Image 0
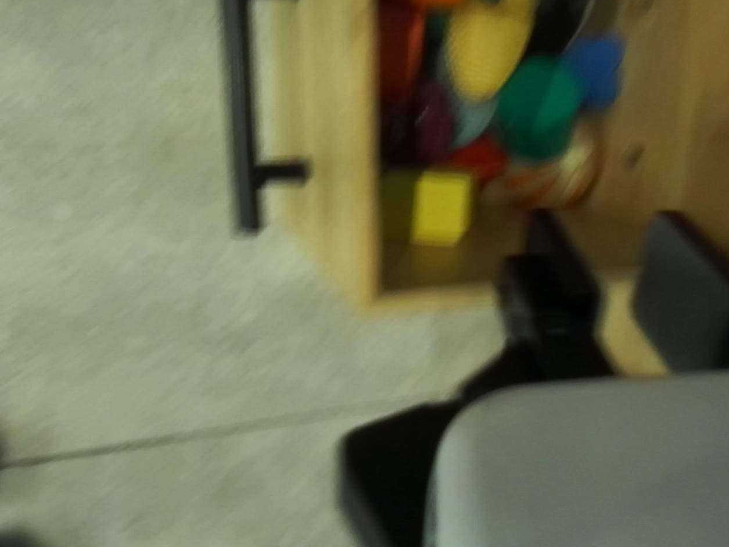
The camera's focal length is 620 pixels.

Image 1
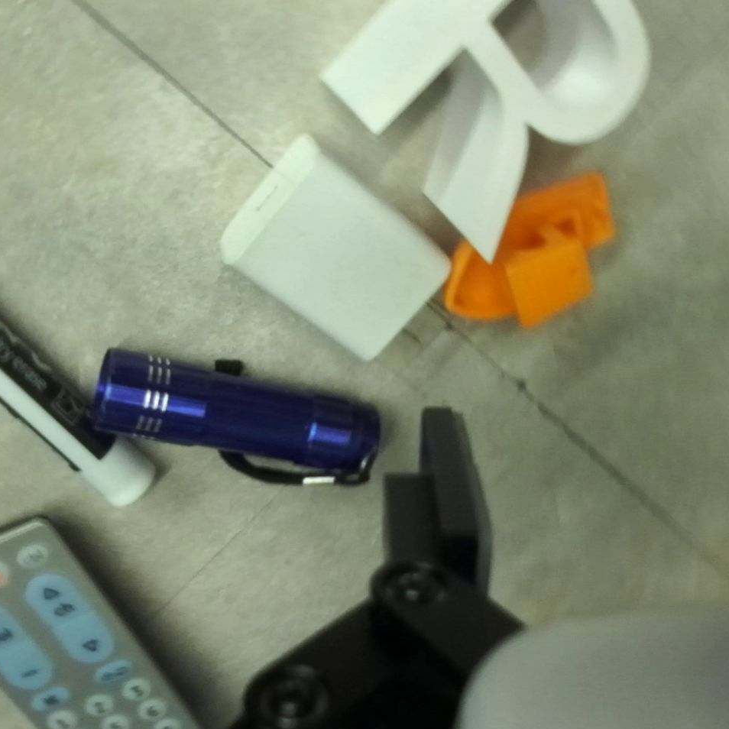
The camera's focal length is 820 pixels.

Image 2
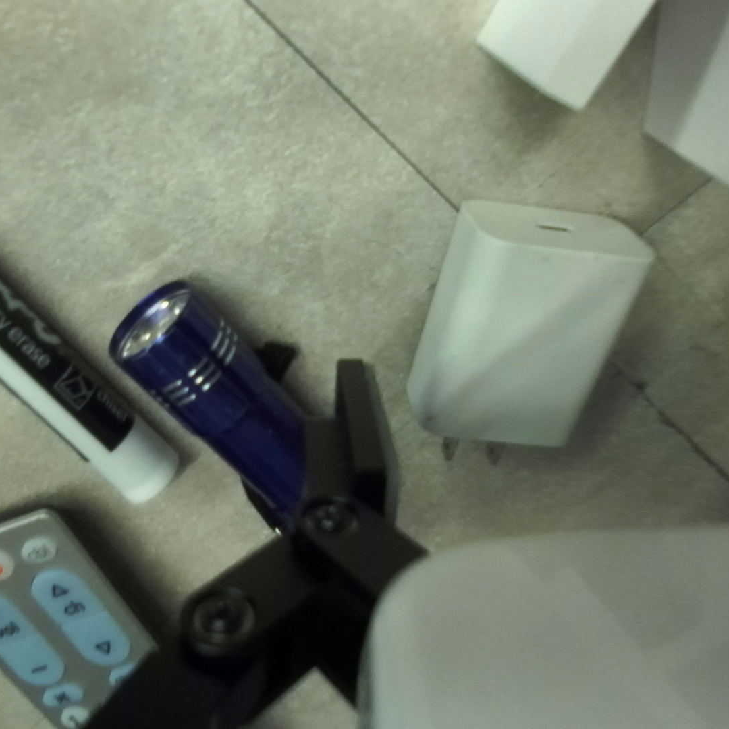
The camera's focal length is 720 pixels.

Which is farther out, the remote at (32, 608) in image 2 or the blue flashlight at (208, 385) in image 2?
The remote
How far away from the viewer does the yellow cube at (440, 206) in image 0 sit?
Approx. 28.1 centimetres
